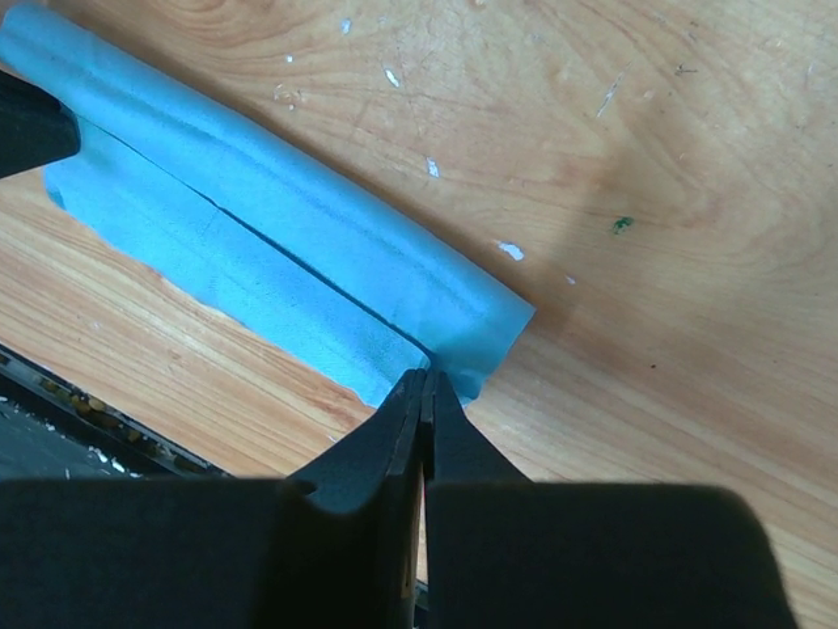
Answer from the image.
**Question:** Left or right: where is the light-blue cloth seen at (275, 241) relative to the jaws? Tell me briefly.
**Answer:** Left, judging by the image.

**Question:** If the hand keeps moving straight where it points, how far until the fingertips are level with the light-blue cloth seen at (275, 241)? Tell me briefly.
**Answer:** Roughly 1.1 inches ahead of the tips.

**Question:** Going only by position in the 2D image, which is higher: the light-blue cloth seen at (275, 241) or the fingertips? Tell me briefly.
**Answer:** In the 2D image, the light-blue cloth seen at (275, 241) appears higher than the fingertips.

